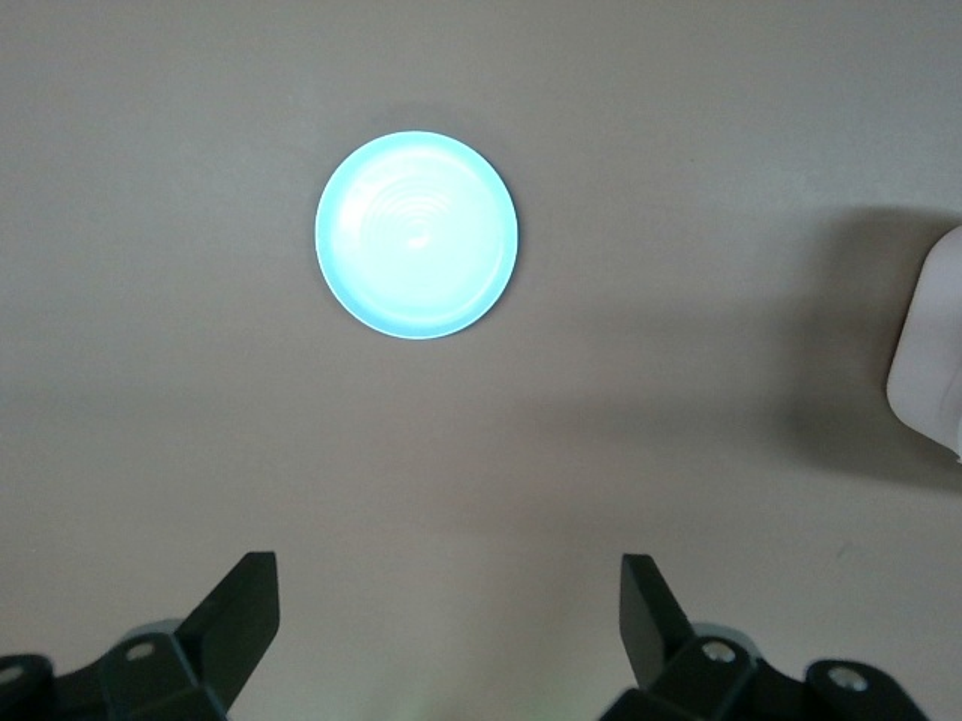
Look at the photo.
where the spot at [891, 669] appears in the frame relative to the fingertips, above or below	Below
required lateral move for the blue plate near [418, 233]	Left
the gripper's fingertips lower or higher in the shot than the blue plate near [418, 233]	Lower
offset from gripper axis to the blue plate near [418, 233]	2.1 inches to the left; 6.0 inches up
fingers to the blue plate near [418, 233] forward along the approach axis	15.6 inches
